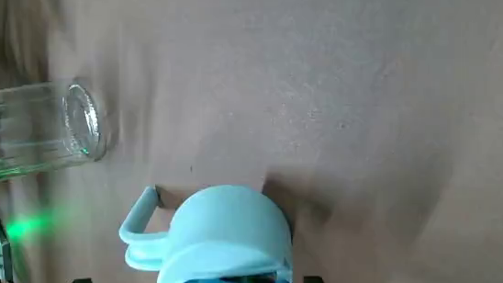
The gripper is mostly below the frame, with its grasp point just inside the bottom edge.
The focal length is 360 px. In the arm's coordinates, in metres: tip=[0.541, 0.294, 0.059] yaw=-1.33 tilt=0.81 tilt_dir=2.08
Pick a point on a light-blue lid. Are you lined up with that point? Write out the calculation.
Light-blue lid: pixel (225, 250)
Where the gripper would land if lowered straight down: (201, 280)
Gap right in the image ≈ 0.013 m
Gap up in the image ≈ 0.020 m
Image right, in the arm's axes = (cos(yaw), sin(yaw)) = (cos(-1.33), sin(-1.33)) = (0.238, -0.971)
Image up, in the arm's axes = (-sin(yaw), cos(yaw)) = (0.971, 0.238)
Move = gap right × image right + gap up × image up = 0.013 × (0.238, -0.971) + 0.020 × (0.971, 0.238) = (0.023, -0.008) m
New position = tip + move = (0.541, 0.294) + (0.023, -0.008) = (0.564, 0.286) m
Length of the move = √(0.023² + (-0.008)²) = 0.024 m
Lined up (within 0.02 m)? 0.024 ≥ 0.02, so no
